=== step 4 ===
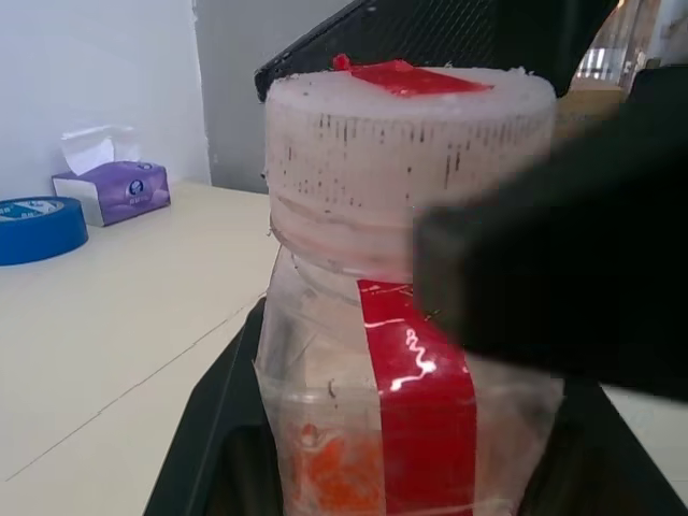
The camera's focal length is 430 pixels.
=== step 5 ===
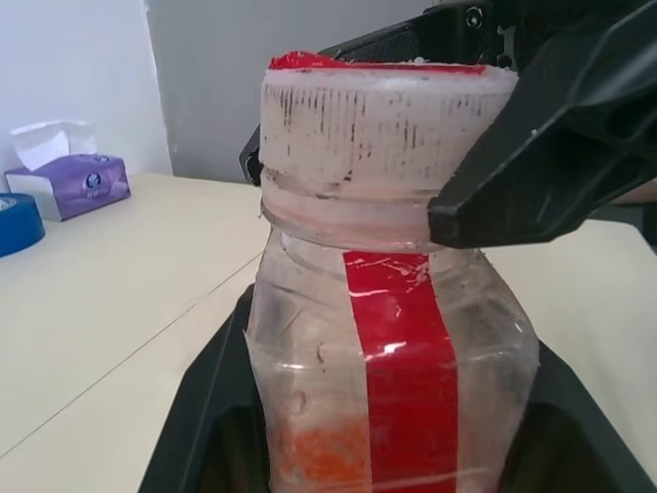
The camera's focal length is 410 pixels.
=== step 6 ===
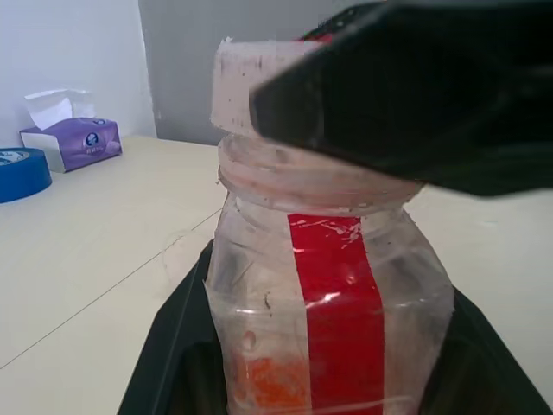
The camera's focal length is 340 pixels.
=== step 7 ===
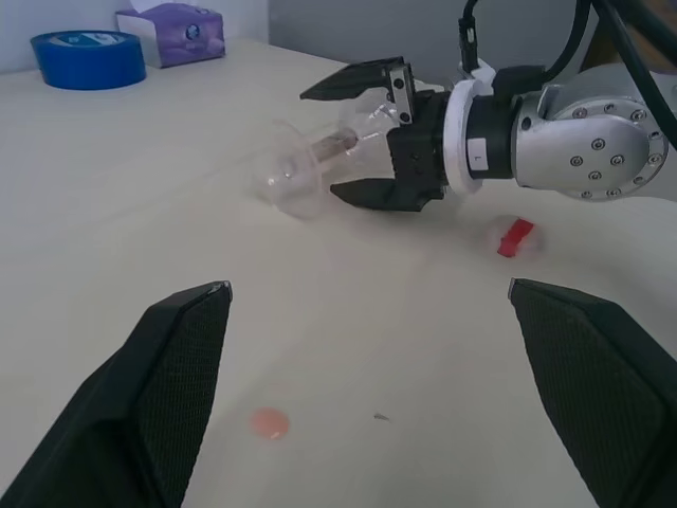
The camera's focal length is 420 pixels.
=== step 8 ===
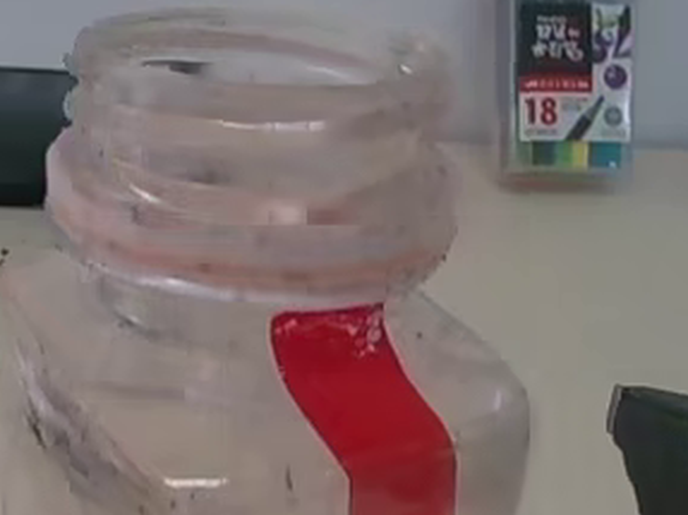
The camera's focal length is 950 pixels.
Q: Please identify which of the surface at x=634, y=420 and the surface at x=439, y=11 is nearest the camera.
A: The surface at x=634, y=420
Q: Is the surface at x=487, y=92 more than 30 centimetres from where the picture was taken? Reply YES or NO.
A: YES
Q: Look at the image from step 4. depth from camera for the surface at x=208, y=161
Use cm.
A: 83.8 centimetres
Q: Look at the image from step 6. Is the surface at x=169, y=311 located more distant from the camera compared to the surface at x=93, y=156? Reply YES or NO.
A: NO
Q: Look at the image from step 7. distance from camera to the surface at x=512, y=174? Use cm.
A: 24.3 centimetres
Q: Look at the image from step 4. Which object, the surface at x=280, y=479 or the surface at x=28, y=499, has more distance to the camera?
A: The surface at x=28, y=499
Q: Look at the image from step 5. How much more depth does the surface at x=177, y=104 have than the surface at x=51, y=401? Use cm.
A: 51.6 centimetres
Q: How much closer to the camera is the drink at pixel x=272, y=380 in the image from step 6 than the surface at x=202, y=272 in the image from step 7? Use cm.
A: 18.9 centimetres
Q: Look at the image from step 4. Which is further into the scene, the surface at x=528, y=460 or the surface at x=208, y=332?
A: The surface at x=208, y=332
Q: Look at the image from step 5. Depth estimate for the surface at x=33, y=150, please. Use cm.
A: 54.0 centimetres
